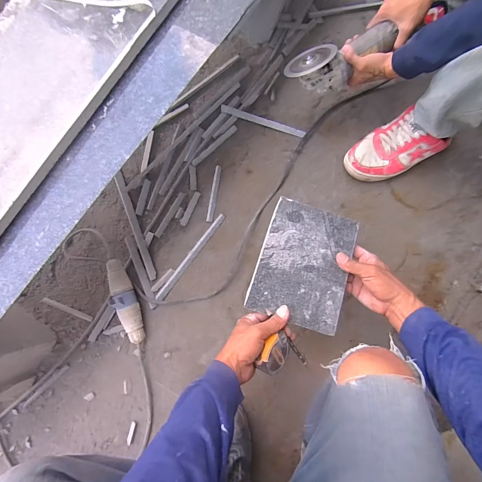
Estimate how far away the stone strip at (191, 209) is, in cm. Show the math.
Edges: (198, 191), (181, 226)
True size: about 9.7 cm
Apparent size = sqrt((198 - 181)^2 + (226 - 191)^2) = 39 px
Focal length: about 290 px
Depth = focal length * true size / apparent size = 290 * 9.7 / 39 = 72.1 cm
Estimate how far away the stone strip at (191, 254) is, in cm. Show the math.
Edges: (224, 215), (156, 301)
True size: about 26.7 cm
Apparent size = sqrt((224 - 156)^2 + (301 - 215)^2) = 110 px
Depth = focal length * true size / apparent size = 290 * 26.7 / 110 = 70.4 cm
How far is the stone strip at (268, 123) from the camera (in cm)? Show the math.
Edges: (220, 107), (304, 135)
True size: about 22.2 cm
Apparent size = sqrt((304 - 220)^2 + (135 - 107)^2) = 89 px
Depth = focal length * true size / apparent size = 290 * 22.2 / 89 = 72.3 cm
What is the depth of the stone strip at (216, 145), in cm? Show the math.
Edges: (192, 164), (236, 126)
True size: about 14.9 cm
Apparent size = sqrt((236 - 192)^2 + (164 - 126)^2) = 58 px
Depth = focal length * true size / apparent size = 290 * 14.9 / 58 = 74.5 cm
